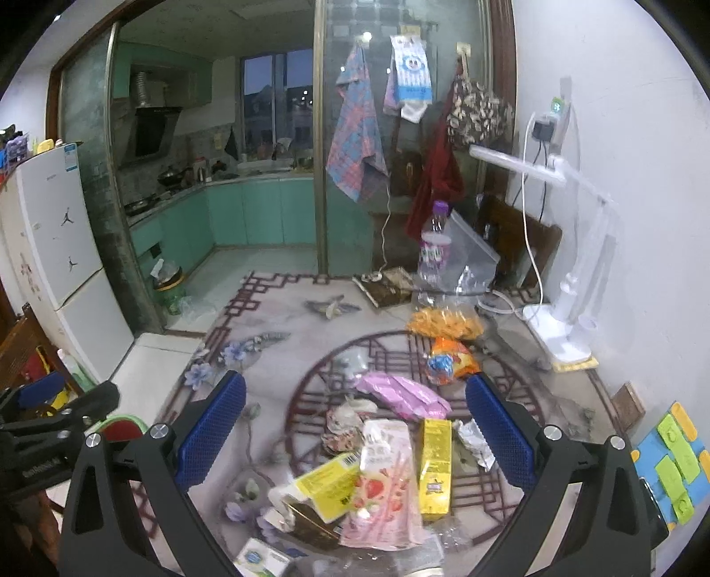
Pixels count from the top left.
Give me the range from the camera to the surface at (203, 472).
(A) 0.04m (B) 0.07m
B
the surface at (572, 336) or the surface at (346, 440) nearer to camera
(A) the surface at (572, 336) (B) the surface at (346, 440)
B
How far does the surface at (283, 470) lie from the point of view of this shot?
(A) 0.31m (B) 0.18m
A
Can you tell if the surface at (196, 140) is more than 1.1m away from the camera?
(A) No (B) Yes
B
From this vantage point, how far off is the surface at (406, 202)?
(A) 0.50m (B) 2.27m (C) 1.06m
C
